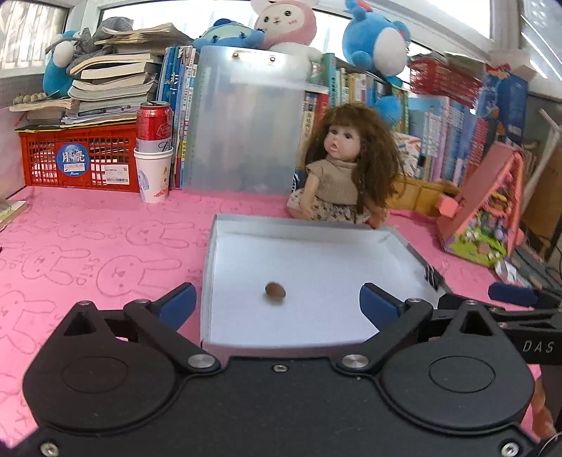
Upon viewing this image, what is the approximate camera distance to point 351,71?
52.8 centimetres

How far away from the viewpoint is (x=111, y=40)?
14.38 inches

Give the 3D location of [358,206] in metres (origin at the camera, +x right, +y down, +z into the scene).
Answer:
(0.146, -0.029, 0.477)

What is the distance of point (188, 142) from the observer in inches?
19.17

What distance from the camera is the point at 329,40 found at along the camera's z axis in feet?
2.16

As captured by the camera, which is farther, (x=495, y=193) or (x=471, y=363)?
(x=495, y=193)

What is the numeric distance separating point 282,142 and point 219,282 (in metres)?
0.33

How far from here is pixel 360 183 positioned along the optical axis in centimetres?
45.9

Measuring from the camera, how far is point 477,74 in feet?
1.45

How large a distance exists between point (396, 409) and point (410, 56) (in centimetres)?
82.0

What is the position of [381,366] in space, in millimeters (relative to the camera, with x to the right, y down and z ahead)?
(27, 39, 59)

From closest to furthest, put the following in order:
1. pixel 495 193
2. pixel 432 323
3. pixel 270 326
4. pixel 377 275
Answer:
pixel 432 323 → pixel 270 326 → pixel 377 275 → pixel 495 193

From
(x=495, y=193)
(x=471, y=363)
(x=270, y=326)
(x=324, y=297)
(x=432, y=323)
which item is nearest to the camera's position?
(x=471, y=363)

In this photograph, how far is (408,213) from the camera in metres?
0.59

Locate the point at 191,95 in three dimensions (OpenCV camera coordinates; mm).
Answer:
(-176, -250, 456)

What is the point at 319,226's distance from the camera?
0.41 meters

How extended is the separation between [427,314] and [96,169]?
606mm

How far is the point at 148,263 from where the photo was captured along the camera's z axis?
0.30m

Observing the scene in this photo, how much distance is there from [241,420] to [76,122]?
0.59m

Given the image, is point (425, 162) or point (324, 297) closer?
point (324, 297)

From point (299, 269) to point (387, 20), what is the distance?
627mm

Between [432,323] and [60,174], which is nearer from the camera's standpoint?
[432,323]

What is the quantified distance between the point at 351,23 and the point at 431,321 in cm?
66.5
